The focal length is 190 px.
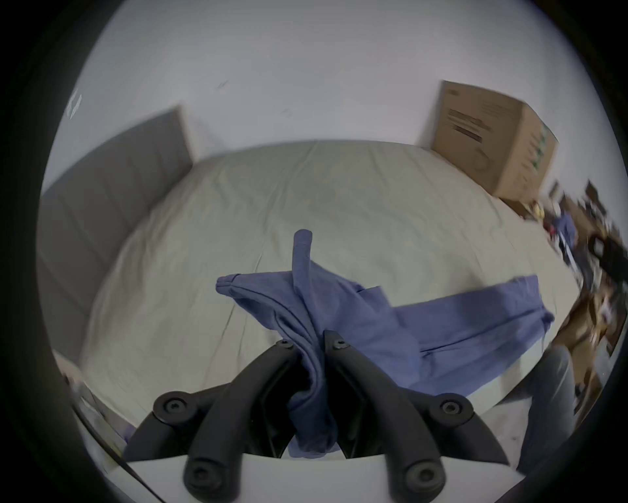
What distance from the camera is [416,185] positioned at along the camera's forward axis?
55.2cm

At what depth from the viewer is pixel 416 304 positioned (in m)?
0.276

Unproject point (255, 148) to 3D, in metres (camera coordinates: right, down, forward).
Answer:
(-0.326, -0.572, 0.896)

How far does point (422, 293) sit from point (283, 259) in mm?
267

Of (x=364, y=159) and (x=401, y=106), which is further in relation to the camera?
(x=401, y=106)

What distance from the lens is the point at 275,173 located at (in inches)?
24.53

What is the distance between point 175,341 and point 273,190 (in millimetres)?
471

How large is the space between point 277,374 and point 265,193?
53.4 centimetres

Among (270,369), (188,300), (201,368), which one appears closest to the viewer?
(270,369)

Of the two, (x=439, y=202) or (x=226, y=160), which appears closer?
(x=439, y=202)

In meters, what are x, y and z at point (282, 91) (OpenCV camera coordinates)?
(-0.164, -0.829, 0.717)

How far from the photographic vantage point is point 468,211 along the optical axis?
18.30 inches

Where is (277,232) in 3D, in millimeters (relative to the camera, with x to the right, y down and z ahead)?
(-82, -43, 408)

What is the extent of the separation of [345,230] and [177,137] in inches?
39.10

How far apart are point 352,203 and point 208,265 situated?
1.253ft

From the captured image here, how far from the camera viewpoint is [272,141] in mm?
920

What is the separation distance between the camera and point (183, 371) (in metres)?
0.207

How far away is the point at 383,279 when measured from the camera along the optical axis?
31.8 cm

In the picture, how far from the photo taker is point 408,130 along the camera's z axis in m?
0.896

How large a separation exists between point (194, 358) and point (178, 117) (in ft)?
3.676

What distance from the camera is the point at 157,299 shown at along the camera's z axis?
0.296 meters

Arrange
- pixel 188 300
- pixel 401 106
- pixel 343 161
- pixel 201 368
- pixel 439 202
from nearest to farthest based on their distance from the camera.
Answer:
1. pixel 201 368
2. pixel 188 300
3. pixel 439 202
4. pixel 343 161
5. pixel 401 106

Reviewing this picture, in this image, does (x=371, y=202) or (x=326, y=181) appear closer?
(x=371, y=202)
